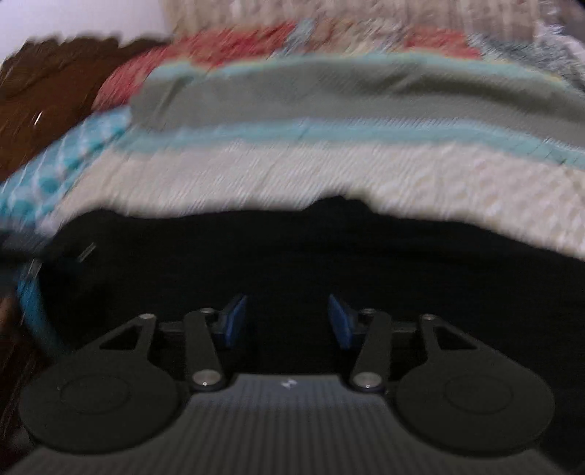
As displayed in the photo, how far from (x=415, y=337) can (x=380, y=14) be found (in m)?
1.315

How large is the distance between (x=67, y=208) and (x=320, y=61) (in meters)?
0.703

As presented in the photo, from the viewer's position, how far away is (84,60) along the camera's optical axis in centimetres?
72.4

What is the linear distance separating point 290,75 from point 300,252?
540 mm

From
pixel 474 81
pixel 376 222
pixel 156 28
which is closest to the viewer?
pixel 376 222

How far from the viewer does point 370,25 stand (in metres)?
0.718

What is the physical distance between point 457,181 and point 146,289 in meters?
0.353

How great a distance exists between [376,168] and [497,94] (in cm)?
37.9

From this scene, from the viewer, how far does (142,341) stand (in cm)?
6.9

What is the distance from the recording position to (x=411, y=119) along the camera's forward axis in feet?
1.369

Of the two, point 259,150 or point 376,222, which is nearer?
point 376,222

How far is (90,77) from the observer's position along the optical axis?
0.774 m

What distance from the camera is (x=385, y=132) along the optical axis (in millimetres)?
402

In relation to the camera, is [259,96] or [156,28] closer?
[259,96]

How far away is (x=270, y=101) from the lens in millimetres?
606

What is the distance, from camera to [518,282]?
13.8cm

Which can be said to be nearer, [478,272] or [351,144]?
[478,272]

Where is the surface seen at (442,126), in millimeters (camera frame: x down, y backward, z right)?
(-183, -372, 258)

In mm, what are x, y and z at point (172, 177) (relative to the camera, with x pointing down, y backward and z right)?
(-105, -445, -198)

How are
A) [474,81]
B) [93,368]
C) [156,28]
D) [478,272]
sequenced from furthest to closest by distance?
[156,28] → [474,81] → [478,272] → [93,368]

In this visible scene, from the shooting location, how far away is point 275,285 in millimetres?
216

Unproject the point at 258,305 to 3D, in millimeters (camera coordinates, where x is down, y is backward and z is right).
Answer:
(52, -205, -21)

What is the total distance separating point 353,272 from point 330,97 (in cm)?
49.1
